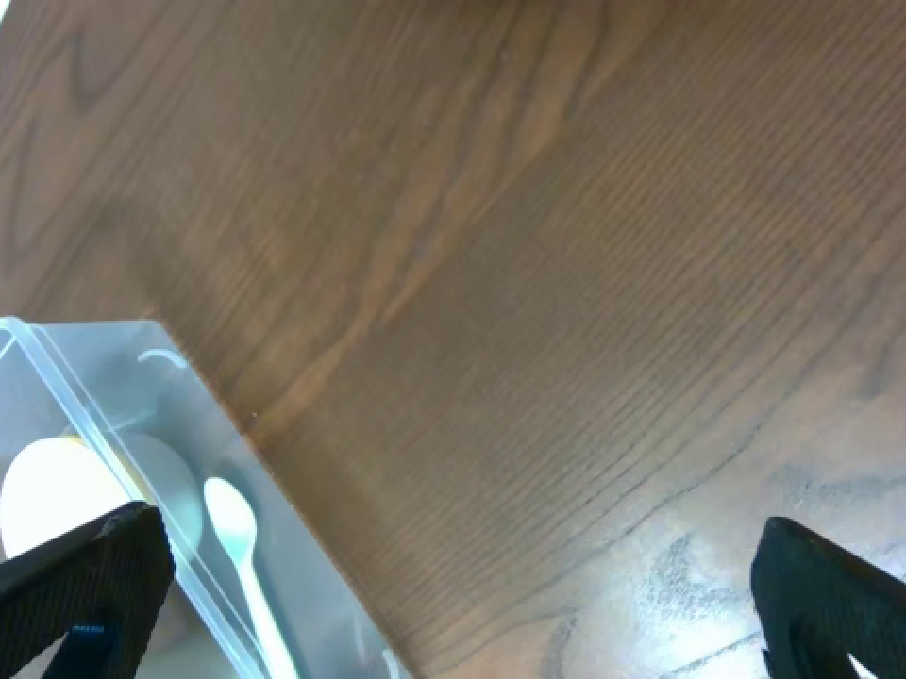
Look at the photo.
Q: Given the gripper's current pointing direction, how far ahead of the fingertips is the spoon?
A: 9.1 inches
Q: Which way to the container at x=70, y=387 from the tool tip, left or right?
A: left
Q: To get my fingers lined up with the spoon, which way and how far do I move sideways?
A: 5.5 inches left
